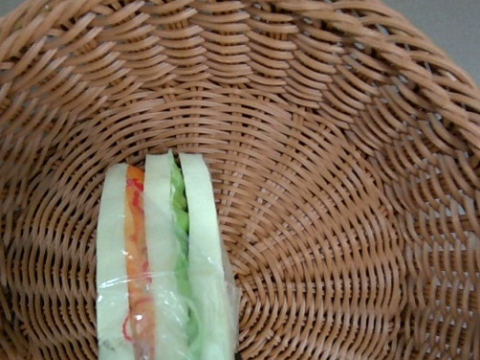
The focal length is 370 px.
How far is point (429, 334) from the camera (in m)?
0.189
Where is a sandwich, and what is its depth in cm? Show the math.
Location: (163, 306)
Edges: (97, 299), (236, 299)
Size in pixels = 236 - 97 = 139 px
Actual size ~ 5.1 cm
Distance from the camera = focal length * actual size / size in pixels = 370 * 5.1 / 139 = 13.6 cm
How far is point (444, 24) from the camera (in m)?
0.193
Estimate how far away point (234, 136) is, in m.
0.188
